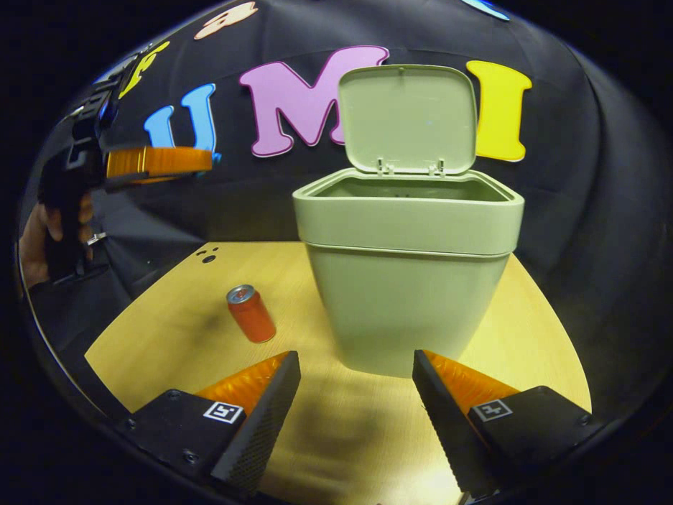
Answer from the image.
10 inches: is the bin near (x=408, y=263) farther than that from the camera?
no

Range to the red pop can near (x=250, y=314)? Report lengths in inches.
13.5 inches

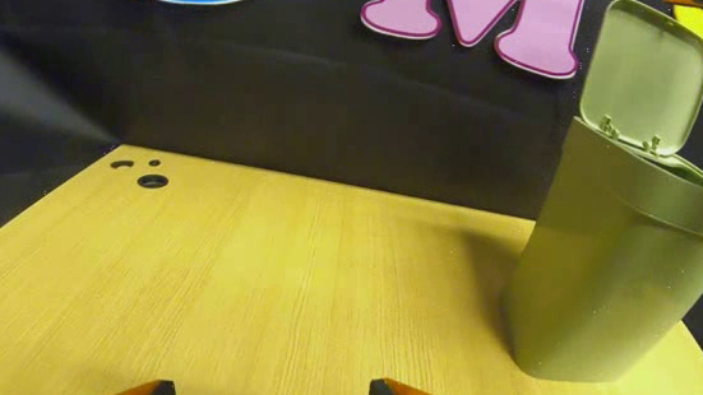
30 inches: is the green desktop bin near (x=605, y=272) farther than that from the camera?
no

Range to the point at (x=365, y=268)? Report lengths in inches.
21.7 inches

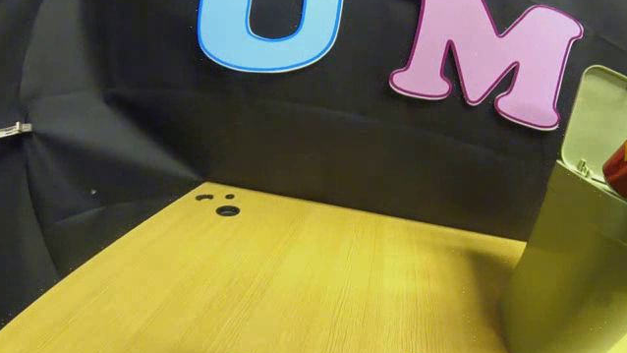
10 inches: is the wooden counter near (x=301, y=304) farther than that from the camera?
yes

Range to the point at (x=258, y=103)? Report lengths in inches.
25.3 inches

